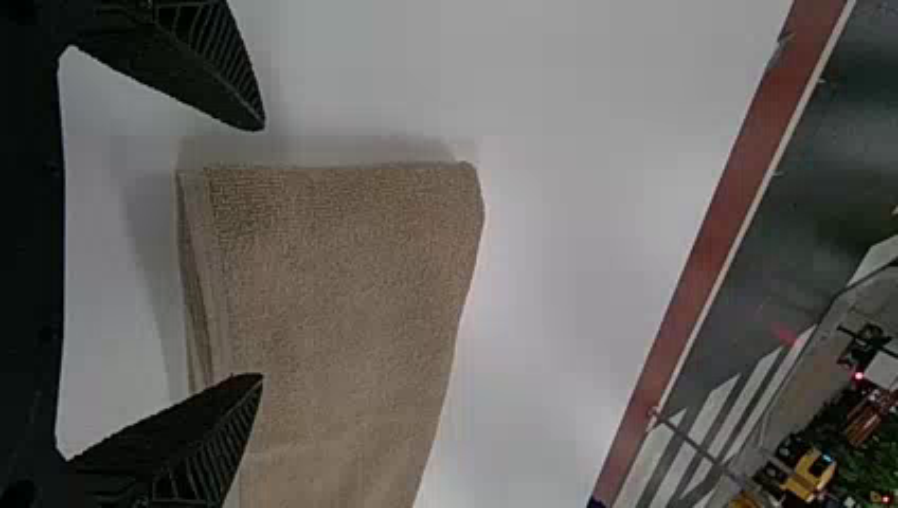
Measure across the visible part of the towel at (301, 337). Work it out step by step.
Physical size ≈ 16.5 cm
Edge pixels: (186, 340), (455, 334)
Size in pixels = √((455 - 186)² + (340 - 334)²) = 269 px
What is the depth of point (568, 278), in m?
0.425
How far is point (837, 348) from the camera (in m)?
6.296
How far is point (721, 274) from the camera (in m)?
2.891
